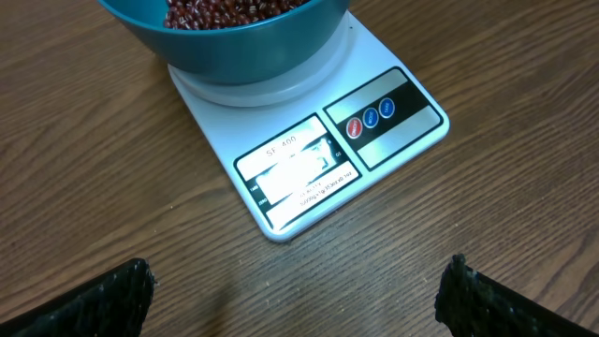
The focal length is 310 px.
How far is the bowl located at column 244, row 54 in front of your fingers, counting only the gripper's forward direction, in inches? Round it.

Depth-wise, along the approach, the bowl located at column 244, row 54 lies in front of the fingers by 4 in.

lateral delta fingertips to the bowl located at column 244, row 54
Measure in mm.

The lateral offset of the bowl located at column 244, row 54 from the gripper fingertips is 29 mm left.

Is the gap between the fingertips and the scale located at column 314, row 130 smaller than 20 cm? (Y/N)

Y.

